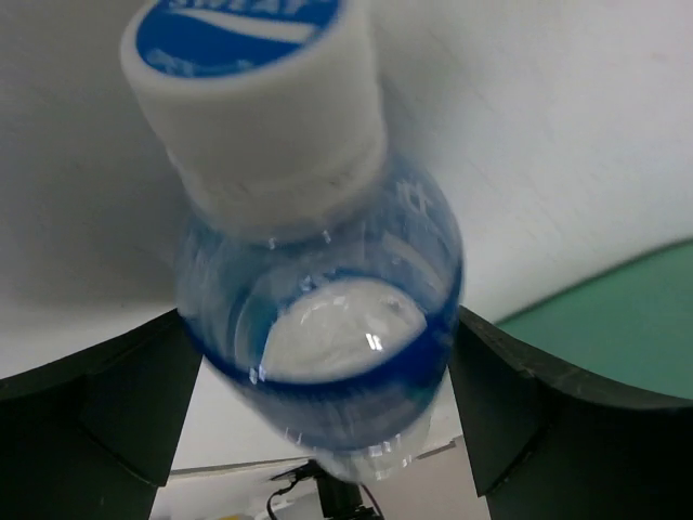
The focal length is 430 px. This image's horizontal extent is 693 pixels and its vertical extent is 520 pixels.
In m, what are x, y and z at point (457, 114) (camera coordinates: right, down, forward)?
(0.030, -0.038, 0.106)

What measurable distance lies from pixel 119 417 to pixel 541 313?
0.761 ft

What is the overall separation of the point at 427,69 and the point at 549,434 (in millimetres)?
77

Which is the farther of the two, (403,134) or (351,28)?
(403,134)

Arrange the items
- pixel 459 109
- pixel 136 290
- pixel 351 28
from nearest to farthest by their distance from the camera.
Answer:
pixel 351 28 < pixel 459 109 < pixel 136 290

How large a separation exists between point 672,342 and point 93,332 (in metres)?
0.261

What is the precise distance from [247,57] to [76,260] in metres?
0.080

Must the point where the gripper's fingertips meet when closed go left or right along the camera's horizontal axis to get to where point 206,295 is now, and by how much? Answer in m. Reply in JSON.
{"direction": "left", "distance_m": 0.031}

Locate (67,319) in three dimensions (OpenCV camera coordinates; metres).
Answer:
(-0.091, 0.018, 0.141)

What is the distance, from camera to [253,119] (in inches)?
3.16

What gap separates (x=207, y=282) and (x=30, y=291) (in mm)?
56

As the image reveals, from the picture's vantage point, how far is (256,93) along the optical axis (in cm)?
7.7

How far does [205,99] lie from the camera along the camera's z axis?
0.250 feet

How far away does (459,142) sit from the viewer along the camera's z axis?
115 mm

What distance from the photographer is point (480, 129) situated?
11.3 cm

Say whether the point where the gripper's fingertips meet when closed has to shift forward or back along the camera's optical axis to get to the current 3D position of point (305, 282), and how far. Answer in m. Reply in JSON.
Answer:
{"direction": "back", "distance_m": 0.037}

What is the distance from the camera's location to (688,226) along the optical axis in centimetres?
20.6

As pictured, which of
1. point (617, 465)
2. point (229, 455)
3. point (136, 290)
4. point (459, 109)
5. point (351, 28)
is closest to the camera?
point (617, 465)

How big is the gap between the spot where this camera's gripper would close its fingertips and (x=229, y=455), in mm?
327

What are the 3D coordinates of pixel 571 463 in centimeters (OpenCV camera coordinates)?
(3.7, 3.2, 6.7)

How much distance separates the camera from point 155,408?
0.361ft

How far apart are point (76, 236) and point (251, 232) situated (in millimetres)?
47

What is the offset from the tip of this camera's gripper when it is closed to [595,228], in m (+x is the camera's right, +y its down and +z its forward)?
(0.116, -0.032, 0.032)

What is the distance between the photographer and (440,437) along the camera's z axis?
72.5cm

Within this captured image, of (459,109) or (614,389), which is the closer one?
(614,389)

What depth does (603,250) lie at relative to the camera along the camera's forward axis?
20.5 centimetres
